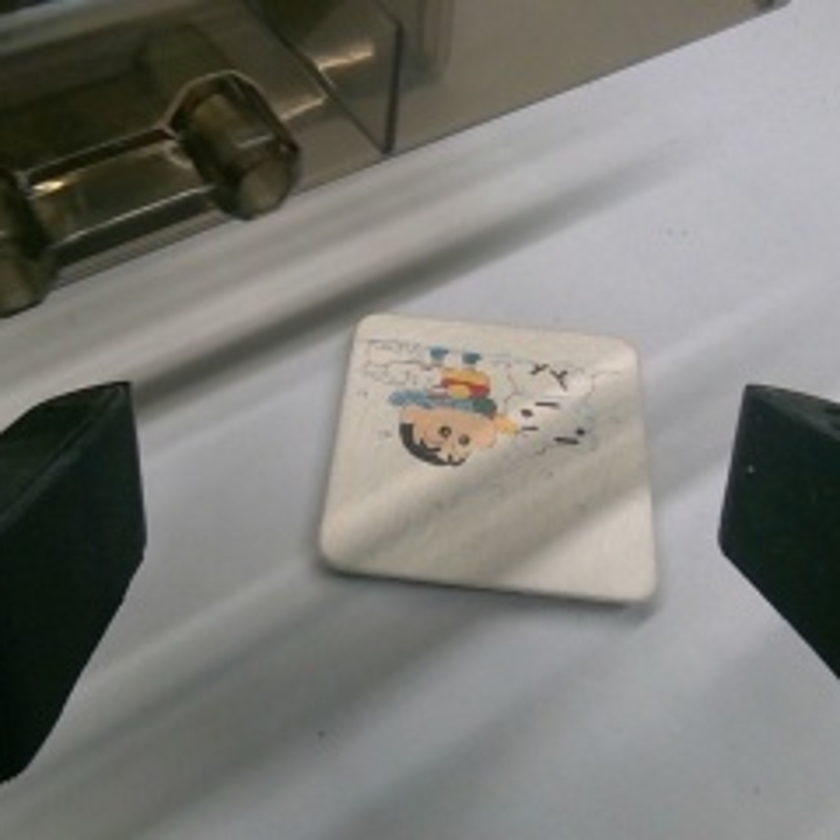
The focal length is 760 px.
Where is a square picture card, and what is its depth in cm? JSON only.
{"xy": [491, 456], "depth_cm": 14.0}
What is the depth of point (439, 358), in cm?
15.3
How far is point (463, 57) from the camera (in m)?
0.093
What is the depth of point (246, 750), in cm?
11.4
